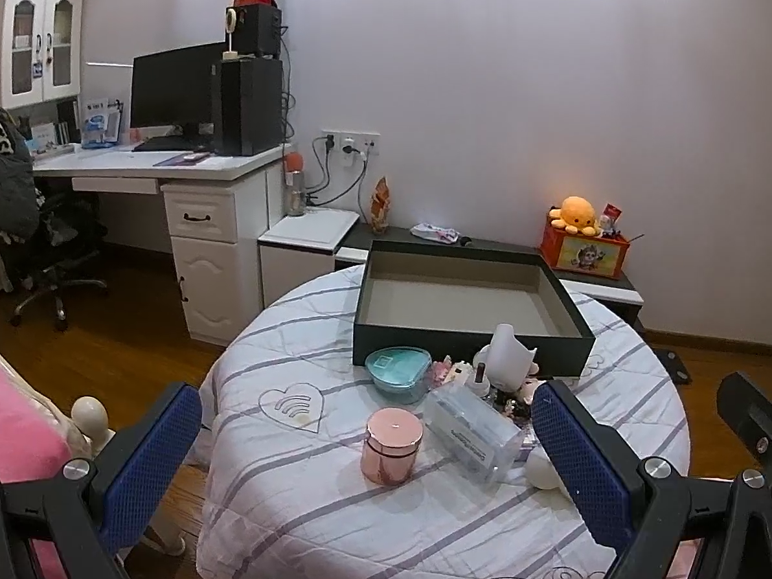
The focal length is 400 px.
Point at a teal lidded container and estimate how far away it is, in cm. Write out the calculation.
Position in the image: (399, 374)
Edges: (370, 375), (429, 375)
Span in the image = 429 - 370 = 59 px
Actual span ≈ 5.9 cm
Depth = focal length * actual span / span in the image = 400 * 5.9 / 59 = 40.0 cm
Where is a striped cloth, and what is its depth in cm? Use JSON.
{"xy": [373, 522], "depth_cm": 26.0}
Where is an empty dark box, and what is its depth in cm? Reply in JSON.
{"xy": [470, 302], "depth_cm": 56.9}
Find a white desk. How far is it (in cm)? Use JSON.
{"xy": [192, 174], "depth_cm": 122.1}
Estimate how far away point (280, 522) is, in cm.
26.3
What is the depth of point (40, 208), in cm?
129.0
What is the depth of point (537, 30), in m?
1.254
